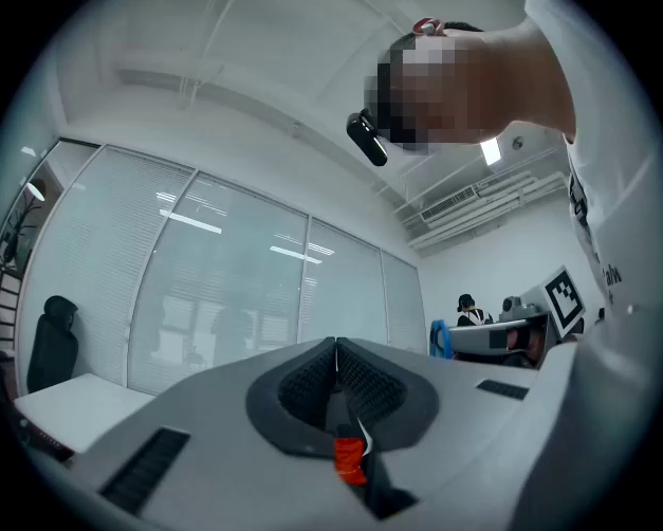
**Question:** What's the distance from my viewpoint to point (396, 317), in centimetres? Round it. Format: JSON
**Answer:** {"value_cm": 178}

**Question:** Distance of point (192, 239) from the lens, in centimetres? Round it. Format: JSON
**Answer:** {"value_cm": 83}

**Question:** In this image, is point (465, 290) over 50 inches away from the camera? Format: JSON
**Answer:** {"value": true}

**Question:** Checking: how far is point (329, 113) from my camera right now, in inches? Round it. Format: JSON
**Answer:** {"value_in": 52}

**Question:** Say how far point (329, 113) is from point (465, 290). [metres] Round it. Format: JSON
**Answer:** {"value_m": 2.93}

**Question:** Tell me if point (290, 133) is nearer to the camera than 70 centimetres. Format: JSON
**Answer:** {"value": false}

